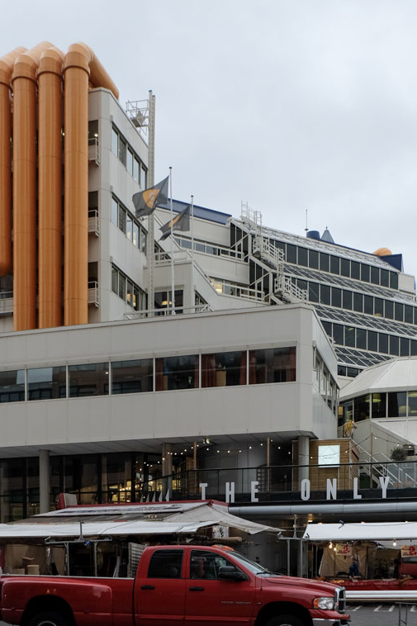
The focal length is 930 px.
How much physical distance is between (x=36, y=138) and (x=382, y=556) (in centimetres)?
2768

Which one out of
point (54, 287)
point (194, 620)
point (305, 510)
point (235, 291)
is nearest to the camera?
point (194, 620)

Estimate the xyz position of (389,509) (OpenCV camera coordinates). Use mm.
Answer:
(6314, 6849, 32185)

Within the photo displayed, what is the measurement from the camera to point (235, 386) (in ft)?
118

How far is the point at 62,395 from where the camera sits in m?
38.5

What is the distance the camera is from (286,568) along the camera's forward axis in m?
36.4

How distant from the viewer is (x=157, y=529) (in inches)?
784

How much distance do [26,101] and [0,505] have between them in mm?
19570

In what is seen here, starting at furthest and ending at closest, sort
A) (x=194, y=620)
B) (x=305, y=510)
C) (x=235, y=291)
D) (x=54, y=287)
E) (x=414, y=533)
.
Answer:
(x=235, y=291), (x=54, y=287), (x=305, y=510), (x=414, y=533), (x=194, y=620)

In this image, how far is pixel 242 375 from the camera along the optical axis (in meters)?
36.1

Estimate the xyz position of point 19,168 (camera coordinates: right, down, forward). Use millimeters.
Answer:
(-9230, -7080, 45552)

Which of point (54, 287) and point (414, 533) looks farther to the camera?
point (54, 287)

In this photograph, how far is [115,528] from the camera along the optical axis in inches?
827

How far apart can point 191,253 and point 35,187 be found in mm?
23934

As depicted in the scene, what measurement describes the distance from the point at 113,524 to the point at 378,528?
6.36m

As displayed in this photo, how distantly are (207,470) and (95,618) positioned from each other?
18566 mm

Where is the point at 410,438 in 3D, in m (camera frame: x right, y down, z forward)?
(11.21, 6.94, 51.03)

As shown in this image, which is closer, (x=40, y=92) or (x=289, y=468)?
(x=289, y=468)

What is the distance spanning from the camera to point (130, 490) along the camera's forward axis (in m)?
39.9

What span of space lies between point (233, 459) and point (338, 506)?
22.1 feet

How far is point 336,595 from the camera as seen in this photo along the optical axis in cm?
1556

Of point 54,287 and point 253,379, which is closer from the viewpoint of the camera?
point 253,379

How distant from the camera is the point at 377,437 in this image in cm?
4086
